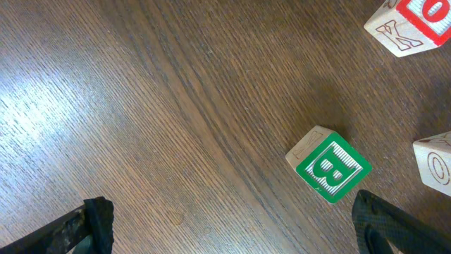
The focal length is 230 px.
### In the photo, is the block near [409, 24] further right or further left than the cube near [325, 159]?
right

### which way does the block near [409, 24] move in the image to get to the cube near [325, 159], up or down?
down

### Can you confirm whether the cube near [325, 159] is wider than 26mm? Reply YES or NO.
YES

